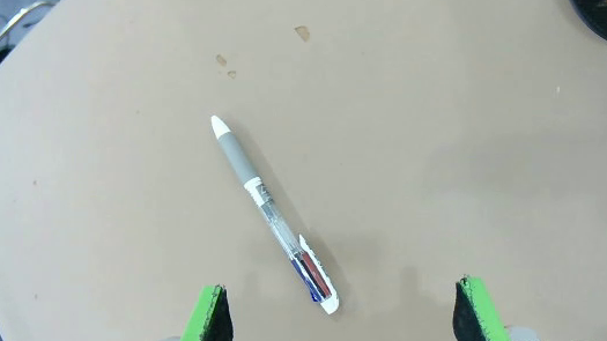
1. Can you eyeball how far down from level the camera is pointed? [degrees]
76°.
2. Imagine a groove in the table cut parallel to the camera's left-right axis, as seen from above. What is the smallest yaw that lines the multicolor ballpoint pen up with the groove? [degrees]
57°.
